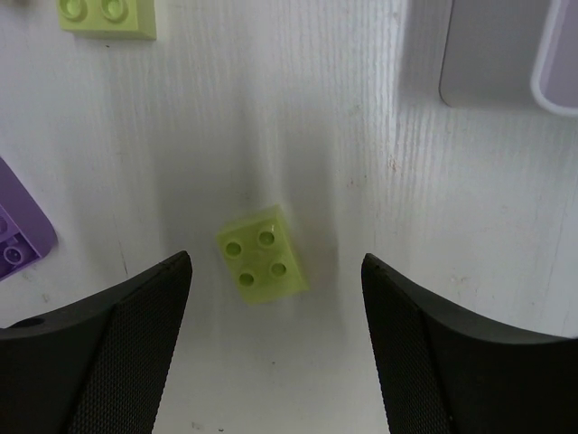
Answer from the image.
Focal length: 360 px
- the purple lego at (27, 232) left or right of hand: Left.
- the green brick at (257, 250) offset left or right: 0.3 in left.
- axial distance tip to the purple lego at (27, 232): 0.8 in.
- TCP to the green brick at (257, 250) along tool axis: 0.4 in.
